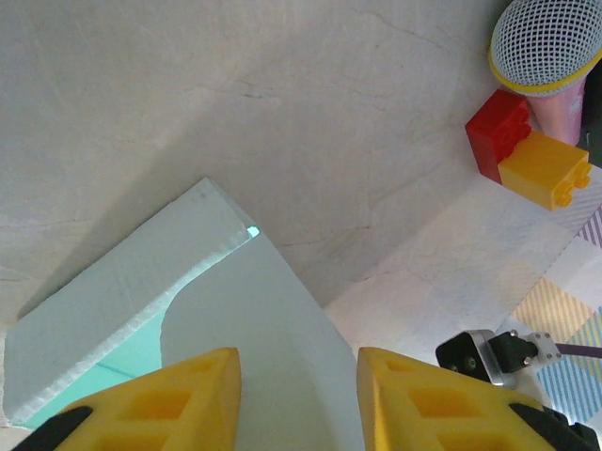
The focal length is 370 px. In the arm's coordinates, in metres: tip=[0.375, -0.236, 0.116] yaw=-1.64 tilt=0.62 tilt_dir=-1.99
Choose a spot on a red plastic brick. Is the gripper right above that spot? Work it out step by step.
Red plastic brick: at (499, 132)
Spot straight below the gripper: (183, 213)
Offset right in the image ≈ 0.196 m
Offset up in the image ≈ -0.008 m (as if seen from straight overhead; perspective puts the point's pixel above the landing spot)
Image right, in the arm's axes = (cos(yaw), sin(yaw)) = (cos(-1.64), sin(-1.64)) = (-0.069, -0.998)
Image up, in the arm's axes = (-sin(yaw), cos(yaw)) = (0.998, -0.069)
Move = offset right · image right + offset up · image up = 0.196 · (-0.069, -0.998) + (-0.008) · (0.998, -0.069) = (-0.022, -0.195) m
Target = tip + move = (0.375, -0.236) + (-0.022, -0.195) = (0.353, -0.431) m
Distance to move = √((-0.022)² + (-0.195)²) = 0.196 m
Lined up (within 0.02 m)? 0.196 ≥ 0.02, so no
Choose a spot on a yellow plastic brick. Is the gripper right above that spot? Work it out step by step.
Yellow plastic brick: at (545, 169)
Spot straight below the gripper: (183, 213)
Offset right in the image ≈ 0.215 m
Offset up in the image ≈ -0.028 m (as if seen from straight overhead; perspective puts the point's pixel above the landing spot)
Image right, in the arm's axes = (cos(yaw), sin(yaw)) = (cos(-1.64), sin(-1.64)) = (-0.069, -0.998)
Image up, in the arm's axes = (-sin(yaw), cos(yaw)) = (0.998, -0.069)
Move = offset right · image right + offset up · image up = 0.215 · (-0.069, -0.998) + (-0.028) · (0.998, -0.069) = (-0.043, -0.213) m
Target = tip + move = (0.375, -0.236) + (-0.043, -0.213) = (0.332, -0.449) m
Distance to move = √((-0.043)² + (-0.213)²) = 0.217 m
Lined up (within 0.02 m)? 0.217 ≥ 0.02, so no
